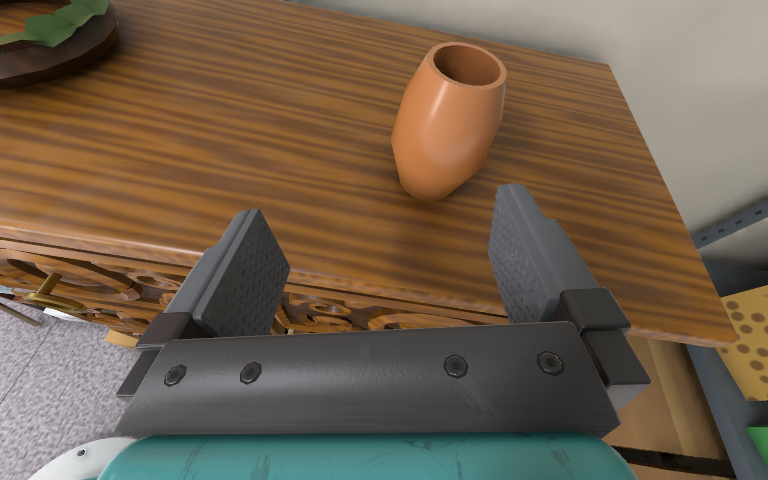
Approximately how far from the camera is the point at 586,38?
44.8 centimetres

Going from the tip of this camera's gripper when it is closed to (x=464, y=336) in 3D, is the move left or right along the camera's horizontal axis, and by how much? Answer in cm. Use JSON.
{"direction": "right", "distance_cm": 1.9}

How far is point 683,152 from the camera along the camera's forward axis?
595 mm

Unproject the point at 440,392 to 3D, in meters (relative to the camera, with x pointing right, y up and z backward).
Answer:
(0.011, -0.029, -0.056)

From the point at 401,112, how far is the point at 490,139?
2.67 inches

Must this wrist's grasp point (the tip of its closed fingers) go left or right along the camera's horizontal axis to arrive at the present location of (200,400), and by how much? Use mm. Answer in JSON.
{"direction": "left", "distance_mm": 36}

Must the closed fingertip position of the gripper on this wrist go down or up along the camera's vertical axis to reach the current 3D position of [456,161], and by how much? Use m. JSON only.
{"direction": "up", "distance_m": 0.054}

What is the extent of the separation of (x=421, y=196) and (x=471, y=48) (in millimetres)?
116

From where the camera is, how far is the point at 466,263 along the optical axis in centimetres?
24.9

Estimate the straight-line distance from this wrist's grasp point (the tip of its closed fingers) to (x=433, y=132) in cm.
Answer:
10.5

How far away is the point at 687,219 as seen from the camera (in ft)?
2.490

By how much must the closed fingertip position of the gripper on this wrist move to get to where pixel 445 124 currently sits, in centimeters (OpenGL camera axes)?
(4.2, 7.2, -6.5)

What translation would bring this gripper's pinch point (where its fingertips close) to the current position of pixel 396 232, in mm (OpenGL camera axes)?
(12, 3, -125)

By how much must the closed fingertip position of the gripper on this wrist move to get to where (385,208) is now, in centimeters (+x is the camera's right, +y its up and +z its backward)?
(0.3, 2.5, -13.6)

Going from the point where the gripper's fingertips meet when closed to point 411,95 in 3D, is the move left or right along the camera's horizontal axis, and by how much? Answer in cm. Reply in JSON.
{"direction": "right", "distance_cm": 2.1}

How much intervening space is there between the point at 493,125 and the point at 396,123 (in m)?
0.072

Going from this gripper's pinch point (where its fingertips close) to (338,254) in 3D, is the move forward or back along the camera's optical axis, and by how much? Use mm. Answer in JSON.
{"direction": "forward", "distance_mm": 108}

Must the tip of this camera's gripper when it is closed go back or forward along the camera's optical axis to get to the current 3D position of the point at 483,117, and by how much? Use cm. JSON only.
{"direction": "forward", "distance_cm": 6.4}

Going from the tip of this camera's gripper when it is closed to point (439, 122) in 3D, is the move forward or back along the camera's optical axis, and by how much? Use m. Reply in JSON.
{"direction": "forward", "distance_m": 0.066}

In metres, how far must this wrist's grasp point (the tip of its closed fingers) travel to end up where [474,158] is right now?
0.126
